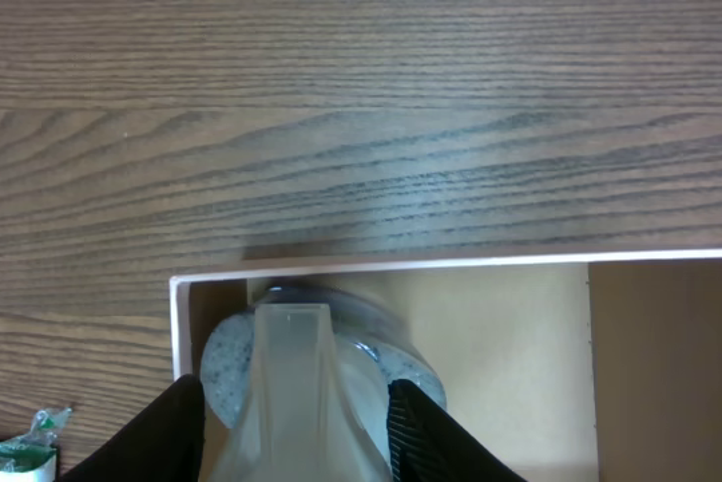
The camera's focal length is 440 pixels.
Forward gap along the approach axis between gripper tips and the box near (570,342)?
Around 0.109 meters

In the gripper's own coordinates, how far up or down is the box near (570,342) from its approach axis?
0.073 meters down

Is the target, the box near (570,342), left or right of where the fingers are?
Right

